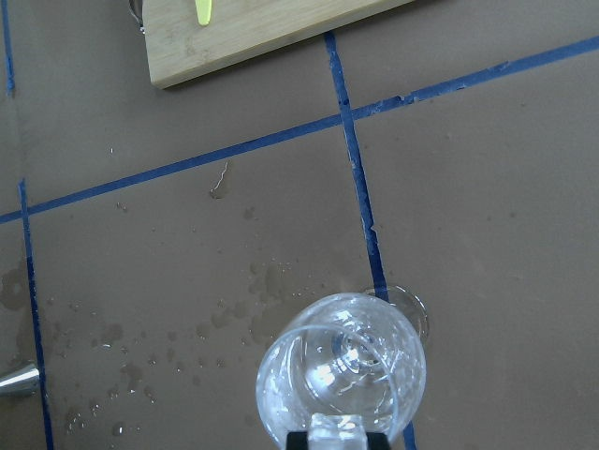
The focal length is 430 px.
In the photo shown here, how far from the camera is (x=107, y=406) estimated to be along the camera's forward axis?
0.461 m

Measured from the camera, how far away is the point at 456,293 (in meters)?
0.352

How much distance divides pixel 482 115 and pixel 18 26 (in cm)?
55.8

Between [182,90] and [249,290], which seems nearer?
[249,290]

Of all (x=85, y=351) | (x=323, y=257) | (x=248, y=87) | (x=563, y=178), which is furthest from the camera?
(x=85, y=351)

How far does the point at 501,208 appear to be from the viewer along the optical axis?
13.55 inches

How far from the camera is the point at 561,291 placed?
12.89 inches

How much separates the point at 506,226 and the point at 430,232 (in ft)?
0.192

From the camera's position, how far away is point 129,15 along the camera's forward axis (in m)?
0.480

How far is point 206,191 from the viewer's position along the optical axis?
435mm

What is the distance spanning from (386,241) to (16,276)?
44.0 centimetres

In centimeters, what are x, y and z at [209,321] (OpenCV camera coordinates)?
(-9.0, 9.6, 42.6)

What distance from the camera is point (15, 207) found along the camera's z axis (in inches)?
20.57

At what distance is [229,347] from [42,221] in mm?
279

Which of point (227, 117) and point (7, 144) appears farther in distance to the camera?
point (7, 144)

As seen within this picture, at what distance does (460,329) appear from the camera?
0.349 metres

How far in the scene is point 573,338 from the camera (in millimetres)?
323

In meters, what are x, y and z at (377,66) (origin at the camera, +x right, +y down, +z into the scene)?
(0.068, -0.139, 0.384)

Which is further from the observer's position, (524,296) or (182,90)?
(182,90)

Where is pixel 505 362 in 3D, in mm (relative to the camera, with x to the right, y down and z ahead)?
(160, 108, 337)

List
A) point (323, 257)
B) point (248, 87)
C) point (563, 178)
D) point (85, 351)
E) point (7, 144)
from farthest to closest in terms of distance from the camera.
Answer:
1. point (7, 144)
2. point (85, 351)
3. point (248, 87)
4. point (323, 257)
5. point (563, 178)

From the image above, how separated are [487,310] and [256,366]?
0.687 ft

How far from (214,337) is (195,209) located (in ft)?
0.420
